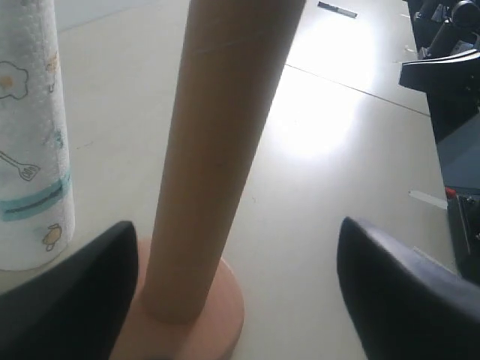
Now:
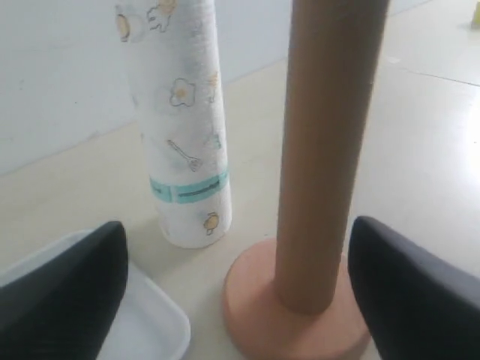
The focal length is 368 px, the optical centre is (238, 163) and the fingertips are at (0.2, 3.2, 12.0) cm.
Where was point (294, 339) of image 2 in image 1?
[175, 353]
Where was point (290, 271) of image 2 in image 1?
[167, 287]
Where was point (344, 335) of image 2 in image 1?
[222, 334]
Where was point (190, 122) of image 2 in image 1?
[22, 119]
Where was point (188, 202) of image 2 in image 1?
[20, 219]
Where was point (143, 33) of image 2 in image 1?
out of view
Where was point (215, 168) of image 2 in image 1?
[57, 172]
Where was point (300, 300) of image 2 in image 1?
[177, 312]
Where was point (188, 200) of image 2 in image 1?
[20, 216]
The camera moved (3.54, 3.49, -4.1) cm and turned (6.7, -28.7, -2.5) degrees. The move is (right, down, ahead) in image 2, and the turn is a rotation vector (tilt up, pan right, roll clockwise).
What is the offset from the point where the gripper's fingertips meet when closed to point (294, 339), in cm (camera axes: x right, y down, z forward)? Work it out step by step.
Match in image 1: (175, 353)
Lens distortion: small
Corrected for the turn = (175, 353) rotated by (-6.7, 28.7, 2.5) degrees = (357, 421)
Shift in y = 421 - 339 = 82 px
Pixels from centre = 421 - 163 = 258 px
Depth = (focal length × move down - pixels from centre × move ahead) / shift = (368 × 3.49 - 258 × (-4.1)) / 82 = (1284.32 - (-1057.8)) / 82 = 2342.12 / 82 = 28.6 cm
Right of the camera = (x - centre x) × depth / focal length = (294 - 238) × 28.6 / 368 = 4.4 cm
Down from the camera = (y - centre y) × depth / focal length = (339 - 163) × 28.6 / 368 = 13.7 cm
From the fingertips = (right, down, depth) - fingertips = (4.4, 13.7, 28.6) - (0.2, 3.2, 12.0) = (4.2, 10.5, 16.6) cm
Would closing now pinch that exact spot? no
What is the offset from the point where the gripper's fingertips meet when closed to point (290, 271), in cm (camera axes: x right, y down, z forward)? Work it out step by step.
Match in image 1: (167, 287)
Lens distortion: small
Corrected for the turn = (167, 287) rotated by (-6.7, 28.7, 2.5) degrees = (350, 343)
Shift in y = 343 - 271 = 72 px
Pixels from centre = 343 - 163 = 180 px
Depth = (focal length × move down - pixels from centre × move ahead) / shift = (368 × 3.49 - 180 × (-4.1)) / 72 = (1284.32 - (-738)) / 72 = 2022.32 / 72 = 28.1 cm
Right of the camera = (x - centre x) × depth / focal length = (290 - 238) × 28.1 / 368 = 4.0 cm
Down from the camera = (y - centre y) × depth / focal length = (271 - 163) × 28.1 / 368 = 8.2 cm
From the fingertips = (right, down, depth) - fingertips = (4.0, 8.2, 28.1) - (0.2, 3.2, 12.0) = (3.8, 5.0, 16.1) cm
Would closing now pinch that exact spot? no
